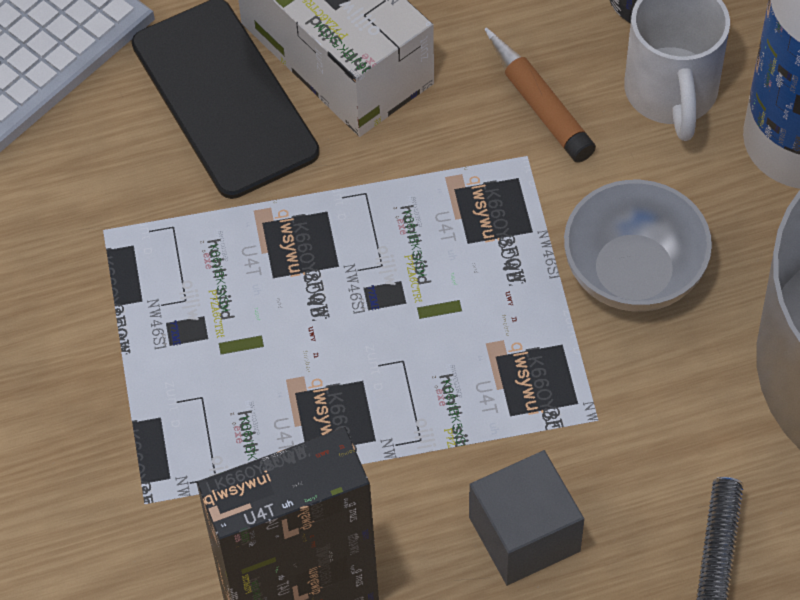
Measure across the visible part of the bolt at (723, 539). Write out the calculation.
True size ~ 1.8 cm
Endpoints: (705, 537), (735, 541)
Size in pixels = sqrt((735 - 705)**2 + (541 - 537)**2) = 30 px
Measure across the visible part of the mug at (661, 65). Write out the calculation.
True size ~ 6.5 cm
Endpoints: (627, 62), (721, 72)
Size in pixels = sqrt((721 - 627)**2 + (72 - 62)**2) = 95 px
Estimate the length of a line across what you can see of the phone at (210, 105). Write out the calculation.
True size ~ 7.7 cm
Endpoints: (179, 125), (270, 70)
Size in pixels = sqrt((270 - 179)**2 + (125 - 70)**2) = 106 px
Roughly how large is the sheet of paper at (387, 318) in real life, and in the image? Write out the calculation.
True size ~ 29.6 cm
Endpoints: (124, 367), (561, 286)
Size in pixels = sqrt((561 - 124)**2 + (367 - 286)**2) = 444 px
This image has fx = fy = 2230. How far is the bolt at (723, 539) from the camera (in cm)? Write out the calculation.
Distance from the camera = focal length * true size / size in pixels = 2230 * 1.8 / 30 = 133.8 cm
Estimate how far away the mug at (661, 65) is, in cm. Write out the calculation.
Distance from the camera = focal length * true size / size in pixels = 2230 * 6.5 / 95 = 152.6 cm
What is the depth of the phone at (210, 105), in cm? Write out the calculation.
Distance from the camera = focal length * true size / size in pixels = 2230 * 7.7 / 106 = 162.0 cm
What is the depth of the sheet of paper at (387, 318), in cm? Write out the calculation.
Distance from the camera = focal length * true size / size in pixels = 2230 * 29.6 / 444 = 148.7 cm
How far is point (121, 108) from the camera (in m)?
1.578
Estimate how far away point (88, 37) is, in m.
1.589
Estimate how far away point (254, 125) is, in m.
1.558
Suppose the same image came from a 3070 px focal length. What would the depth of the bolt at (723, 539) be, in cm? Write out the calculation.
Distance from the camera = focal length * true size / size in pixels = 3070 * 1.8 / 30 = 184.2 cm
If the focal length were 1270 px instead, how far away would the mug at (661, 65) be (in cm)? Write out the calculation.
Distance from the camera = focal length * true size / size in pixels = 1270 * 6.5 / 95 = 86.9 cm
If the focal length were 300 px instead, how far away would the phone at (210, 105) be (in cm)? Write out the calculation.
Distance from the camera = focal length * true size / size in pixels = 300 * 7.7 / 106 = 21.8 cm
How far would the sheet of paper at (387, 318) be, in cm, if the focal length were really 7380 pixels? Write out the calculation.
Distance from the camera = focal length * true size / size in pixels = 7380 * 29.6 / 444 = 492.0 cm
